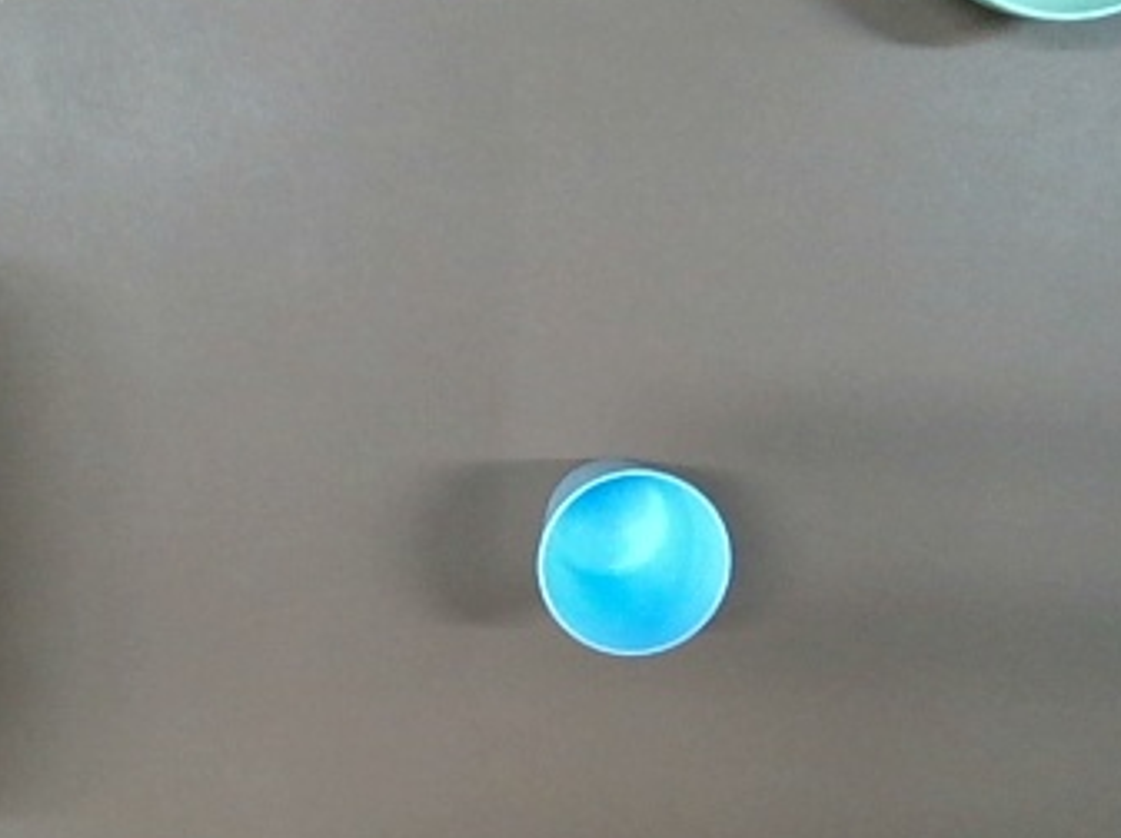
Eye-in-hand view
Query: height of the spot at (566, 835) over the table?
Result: 0.0 inches
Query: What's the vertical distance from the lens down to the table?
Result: 23.1 inches
